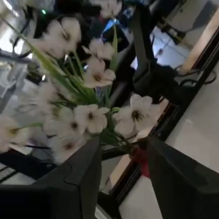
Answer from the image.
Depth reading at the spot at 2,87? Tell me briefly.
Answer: Roughly 4456 mm from the viewpoint.
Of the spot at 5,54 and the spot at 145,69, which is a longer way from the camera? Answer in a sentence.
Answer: It would be the spot at 5,54.
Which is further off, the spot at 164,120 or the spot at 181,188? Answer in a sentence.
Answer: The spot at 164,120 is deeper.
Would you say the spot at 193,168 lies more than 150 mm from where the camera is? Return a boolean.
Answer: False
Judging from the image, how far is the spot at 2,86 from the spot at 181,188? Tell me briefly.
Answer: Straight line: 5055 mm.
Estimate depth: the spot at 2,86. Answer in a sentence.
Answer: That's 4453 mm.
